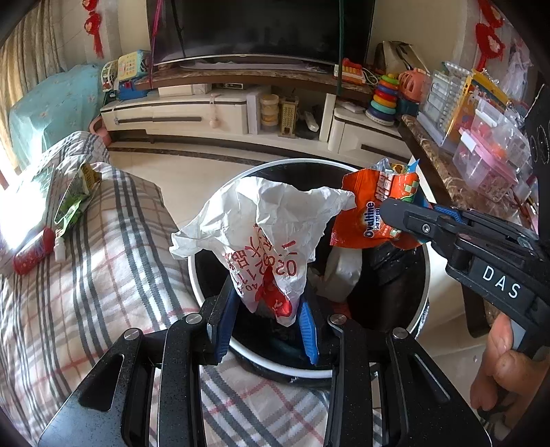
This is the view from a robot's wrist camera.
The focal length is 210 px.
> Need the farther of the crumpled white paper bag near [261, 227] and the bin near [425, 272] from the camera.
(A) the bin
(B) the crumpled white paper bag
A
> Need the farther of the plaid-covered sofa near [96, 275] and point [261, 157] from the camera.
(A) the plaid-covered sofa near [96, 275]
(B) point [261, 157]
B
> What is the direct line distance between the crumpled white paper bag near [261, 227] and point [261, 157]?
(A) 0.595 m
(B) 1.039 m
B
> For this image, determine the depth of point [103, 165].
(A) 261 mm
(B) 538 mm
A
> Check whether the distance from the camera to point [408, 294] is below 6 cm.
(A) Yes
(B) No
B
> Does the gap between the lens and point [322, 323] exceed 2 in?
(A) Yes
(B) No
A
